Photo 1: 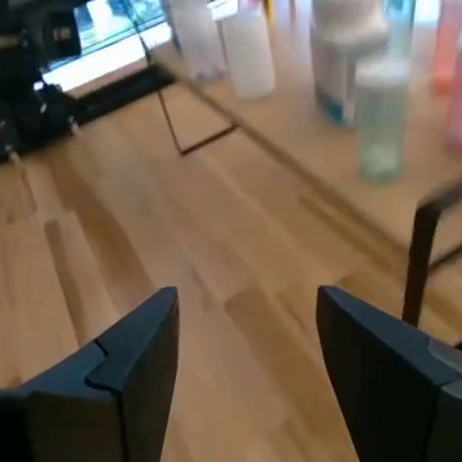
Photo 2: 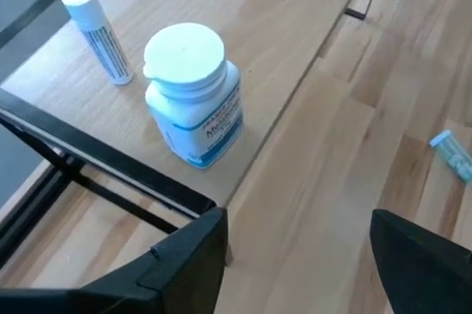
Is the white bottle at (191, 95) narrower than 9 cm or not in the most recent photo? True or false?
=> true
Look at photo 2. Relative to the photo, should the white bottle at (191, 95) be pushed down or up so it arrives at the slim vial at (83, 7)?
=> up
